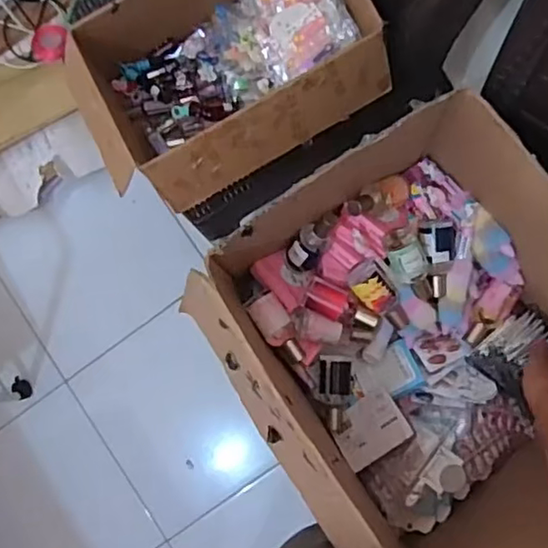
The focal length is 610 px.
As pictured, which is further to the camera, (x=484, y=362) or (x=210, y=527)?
(x=210, y=527)

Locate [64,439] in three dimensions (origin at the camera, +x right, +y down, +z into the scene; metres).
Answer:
(-0.461, 0.366, 1.356)

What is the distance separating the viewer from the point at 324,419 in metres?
0.779

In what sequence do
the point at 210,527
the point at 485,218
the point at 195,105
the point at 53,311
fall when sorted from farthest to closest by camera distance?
the point at 210,527
the point at 53,311
the point at 195,105
the point at 485,218

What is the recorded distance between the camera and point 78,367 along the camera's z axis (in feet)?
4.489

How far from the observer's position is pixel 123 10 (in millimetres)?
756

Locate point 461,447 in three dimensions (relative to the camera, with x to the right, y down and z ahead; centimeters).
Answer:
(22.8, 21.1, 74.4)

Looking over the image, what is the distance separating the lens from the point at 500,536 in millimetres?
693

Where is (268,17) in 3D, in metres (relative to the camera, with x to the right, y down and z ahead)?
(-0.006, -0.328, 0.788)

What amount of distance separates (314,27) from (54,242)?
0.823 m

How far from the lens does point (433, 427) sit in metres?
0.744

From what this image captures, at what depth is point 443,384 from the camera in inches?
30.71

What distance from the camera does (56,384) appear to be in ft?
4.384

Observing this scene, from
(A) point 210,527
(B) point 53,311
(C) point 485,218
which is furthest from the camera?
(A) point 210,527

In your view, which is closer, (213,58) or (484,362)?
(484,362)

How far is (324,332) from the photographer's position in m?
0.745

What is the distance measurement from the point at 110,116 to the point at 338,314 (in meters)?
0.361

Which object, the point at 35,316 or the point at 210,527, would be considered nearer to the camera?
the point at 35,316

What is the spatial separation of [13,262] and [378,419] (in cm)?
99.0

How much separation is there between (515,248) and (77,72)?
1.855ft

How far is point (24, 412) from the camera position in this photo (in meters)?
1.326

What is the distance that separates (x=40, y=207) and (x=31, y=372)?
1.196ft

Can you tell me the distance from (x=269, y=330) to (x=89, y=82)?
1.199 ft
